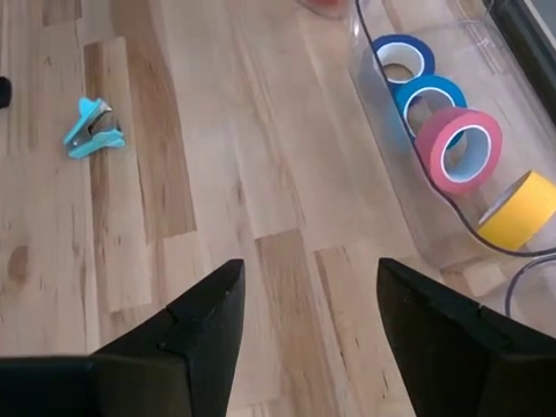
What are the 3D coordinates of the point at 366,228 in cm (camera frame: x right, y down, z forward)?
(7.2, 1.6, 30.5)

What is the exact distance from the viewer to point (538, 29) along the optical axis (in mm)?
341

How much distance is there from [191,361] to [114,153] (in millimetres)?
325

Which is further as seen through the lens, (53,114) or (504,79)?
(53,114)

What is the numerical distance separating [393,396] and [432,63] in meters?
0.268

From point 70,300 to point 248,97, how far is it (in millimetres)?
233

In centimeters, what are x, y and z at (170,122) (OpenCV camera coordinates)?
(-10.0, -8.1, 35.4)

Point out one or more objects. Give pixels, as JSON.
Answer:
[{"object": "clear bin", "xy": [430, 225]}]

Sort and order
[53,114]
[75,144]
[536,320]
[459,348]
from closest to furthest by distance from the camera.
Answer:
[459,348]
[536,320]
[75,144]
[53,114]

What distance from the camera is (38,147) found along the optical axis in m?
0.355

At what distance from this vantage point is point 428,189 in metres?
0.311

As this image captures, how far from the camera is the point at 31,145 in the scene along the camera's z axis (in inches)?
14.01

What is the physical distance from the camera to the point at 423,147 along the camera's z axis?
0.911ft

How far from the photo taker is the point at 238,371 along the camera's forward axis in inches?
10.81

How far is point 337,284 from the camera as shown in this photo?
0.957 ft

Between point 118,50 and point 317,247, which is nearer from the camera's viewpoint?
point 317,247

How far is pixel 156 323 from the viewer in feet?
0.226

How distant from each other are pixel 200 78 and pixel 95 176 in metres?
0.136
